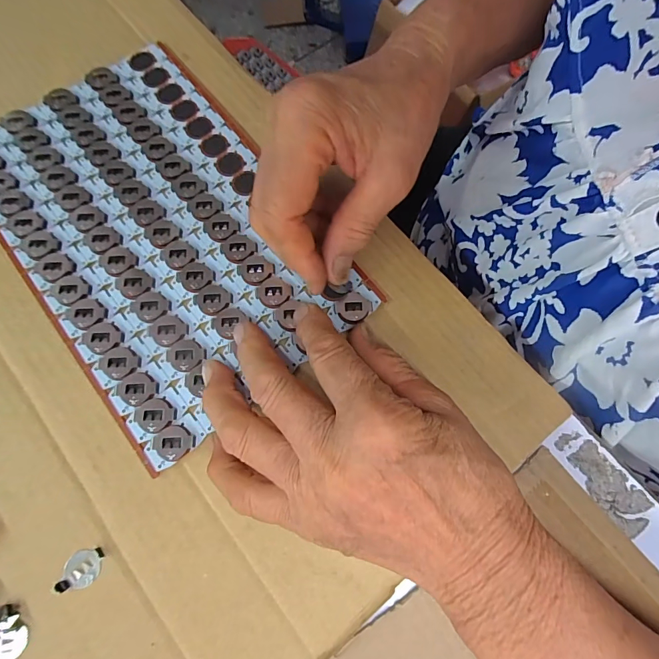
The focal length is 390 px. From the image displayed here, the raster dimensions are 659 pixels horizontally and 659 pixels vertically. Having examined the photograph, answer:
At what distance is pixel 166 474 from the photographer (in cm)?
21.0

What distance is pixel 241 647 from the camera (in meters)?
0.185

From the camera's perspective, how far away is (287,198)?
18.0 centimetres

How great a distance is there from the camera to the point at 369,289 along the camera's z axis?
0.232 meters

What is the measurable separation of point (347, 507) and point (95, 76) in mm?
319

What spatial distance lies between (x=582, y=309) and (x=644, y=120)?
92 millimetres

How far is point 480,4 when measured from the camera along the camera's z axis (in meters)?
0.204

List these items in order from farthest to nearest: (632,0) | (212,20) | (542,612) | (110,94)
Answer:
(212,20) → (110,94) → (632,0) → (542,612)

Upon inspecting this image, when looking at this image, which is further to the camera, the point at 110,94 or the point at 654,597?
the point at 110,94

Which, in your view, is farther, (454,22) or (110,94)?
(110,94)

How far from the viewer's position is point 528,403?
212mm

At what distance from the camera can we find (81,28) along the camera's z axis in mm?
301

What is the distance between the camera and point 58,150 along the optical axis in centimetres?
26.6

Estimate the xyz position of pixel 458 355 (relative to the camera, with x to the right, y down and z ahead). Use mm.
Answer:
(75, 15, 220)

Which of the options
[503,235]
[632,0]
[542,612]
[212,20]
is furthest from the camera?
[212,20]

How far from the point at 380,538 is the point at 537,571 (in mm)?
60

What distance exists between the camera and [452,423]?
16.2 cm

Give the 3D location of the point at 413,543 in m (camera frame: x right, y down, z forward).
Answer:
(0.034, 0.085, 0.152)

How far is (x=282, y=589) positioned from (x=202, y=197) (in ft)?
0.732

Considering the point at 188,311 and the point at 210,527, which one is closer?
the point at 210,527

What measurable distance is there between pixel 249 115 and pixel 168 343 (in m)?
0.165

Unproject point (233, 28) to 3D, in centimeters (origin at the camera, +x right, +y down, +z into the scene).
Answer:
(-31.7, -102.1, 138.2)

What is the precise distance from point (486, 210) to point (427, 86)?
3.61 inches
